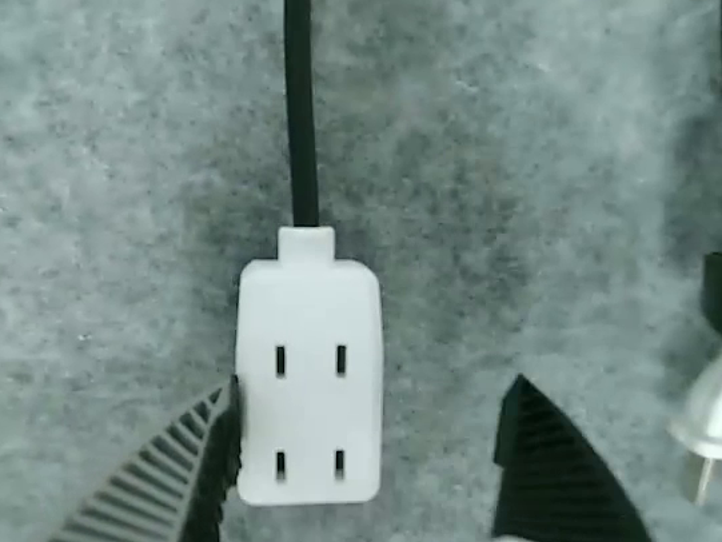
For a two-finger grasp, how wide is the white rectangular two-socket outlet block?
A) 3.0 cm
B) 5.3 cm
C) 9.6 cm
A

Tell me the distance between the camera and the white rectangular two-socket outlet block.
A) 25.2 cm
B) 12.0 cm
B

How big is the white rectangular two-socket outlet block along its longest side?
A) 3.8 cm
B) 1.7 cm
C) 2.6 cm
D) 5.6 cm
D

